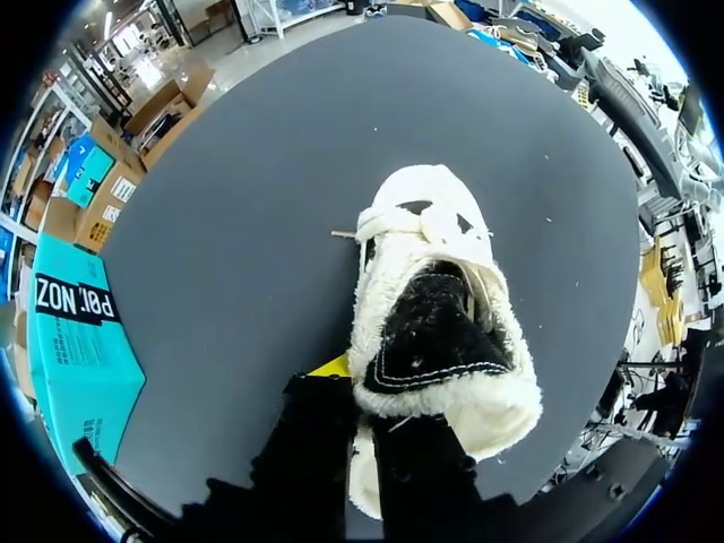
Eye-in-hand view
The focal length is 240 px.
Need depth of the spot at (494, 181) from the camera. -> It's roughly 20.4 cm from the lens.
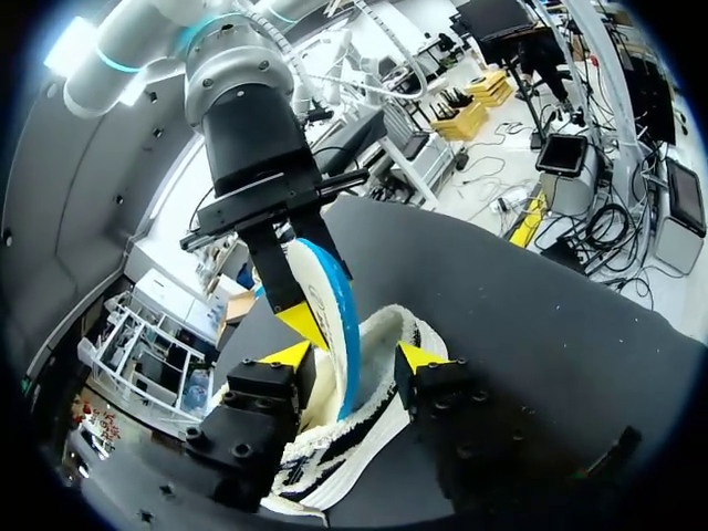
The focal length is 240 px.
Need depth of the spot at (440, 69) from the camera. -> It's roughly 386.5 cm from the lens.
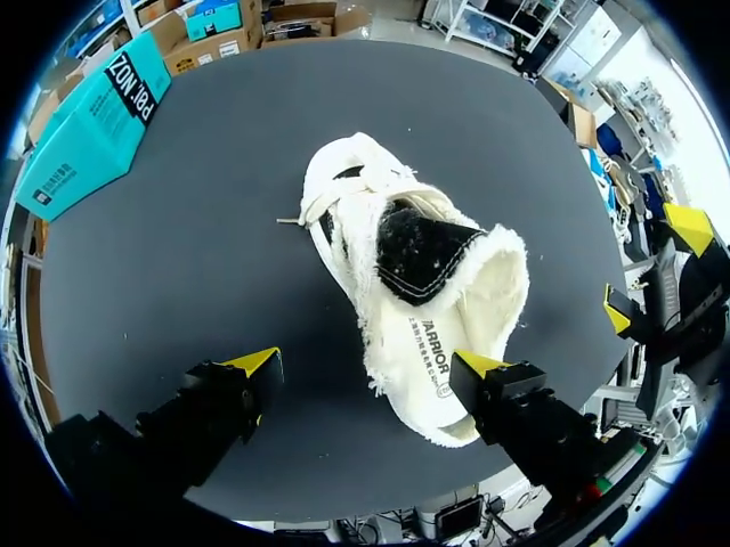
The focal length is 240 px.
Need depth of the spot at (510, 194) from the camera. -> It's roughly 24.8 cm from the lens.
